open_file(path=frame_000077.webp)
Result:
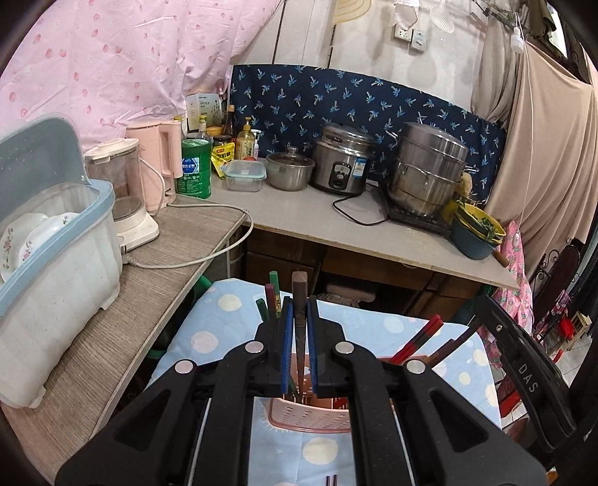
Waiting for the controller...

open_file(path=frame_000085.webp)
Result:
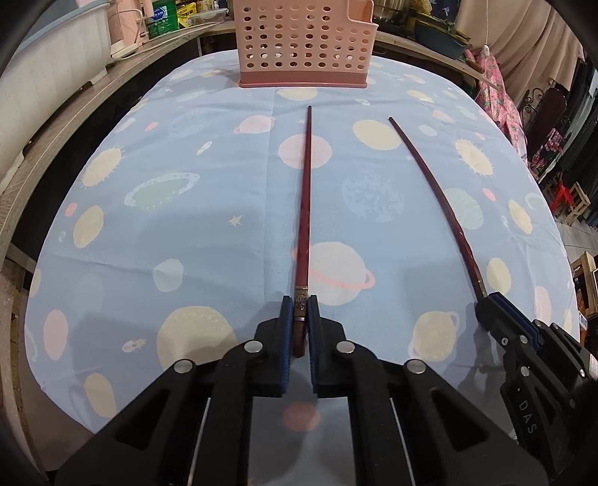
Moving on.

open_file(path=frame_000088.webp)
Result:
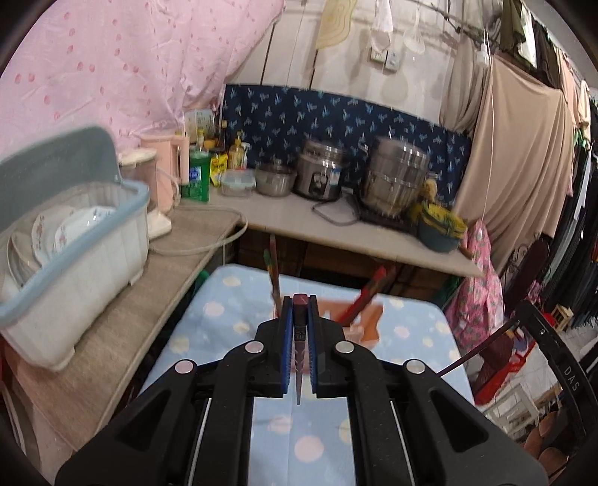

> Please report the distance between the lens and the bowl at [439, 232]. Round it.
Around 32 in.
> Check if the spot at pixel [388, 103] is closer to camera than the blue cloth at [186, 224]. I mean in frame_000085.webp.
No
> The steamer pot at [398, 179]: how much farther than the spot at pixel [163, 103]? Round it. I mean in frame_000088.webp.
The gap is 9 in.
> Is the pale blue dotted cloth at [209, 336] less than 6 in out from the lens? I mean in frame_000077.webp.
No
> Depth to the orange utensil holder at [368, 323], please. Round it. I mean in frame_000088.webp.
Around 15 in.
